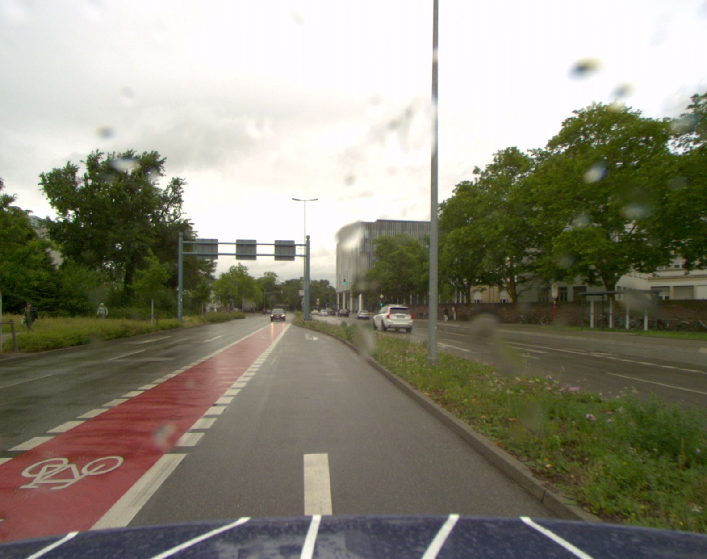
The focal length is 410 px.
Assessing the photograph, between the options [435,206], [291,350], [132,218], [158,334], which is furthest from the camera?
[132,218]

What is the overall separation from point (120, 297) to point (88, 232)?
24.0 ft

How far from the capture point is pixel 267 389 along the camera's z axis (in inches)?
325

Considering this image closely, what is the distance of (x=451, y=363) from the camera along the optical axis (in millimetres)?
10514

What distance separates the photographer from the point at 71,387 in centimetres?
843

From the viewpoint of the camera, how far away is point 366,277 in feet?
250

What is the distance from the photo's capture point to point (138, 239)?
1509 inches

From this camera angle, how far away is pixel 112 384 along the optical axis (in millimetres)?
8716

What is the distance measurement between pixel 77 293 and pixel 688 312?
150 ft

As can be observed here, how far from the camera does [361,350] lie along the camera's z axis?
45.3 feet

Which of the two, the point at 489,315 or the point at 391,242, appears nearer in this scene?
the point at 489,315

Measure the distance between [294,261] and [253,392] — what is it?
27.8 m

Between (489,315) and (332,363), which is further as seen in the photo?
(489,315)

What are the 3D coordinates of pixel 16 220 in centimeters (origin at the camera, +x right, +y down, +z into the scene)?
(-1167, -205, 1321)

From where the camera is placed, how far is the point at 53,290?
3047 centimetres

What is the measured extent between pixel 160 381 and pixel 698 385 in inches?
495

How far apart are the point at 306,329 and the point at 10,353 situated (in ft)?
57.2

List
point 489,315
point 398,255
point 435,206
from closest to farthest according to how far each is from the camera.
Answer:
point 435,206 → point 489,315 → point 398,255

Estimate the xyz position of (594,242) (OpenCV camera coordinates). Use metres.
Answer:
(16.33, -2.41, 29.92)

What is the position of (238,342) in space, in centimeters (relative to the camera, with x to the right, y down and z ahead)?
(-573, 311, 1932)

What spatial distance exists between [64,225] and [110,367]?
3304 centimetres

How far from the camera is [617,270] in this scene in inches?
1243

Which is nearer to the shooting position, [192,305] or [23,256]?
[23,256]
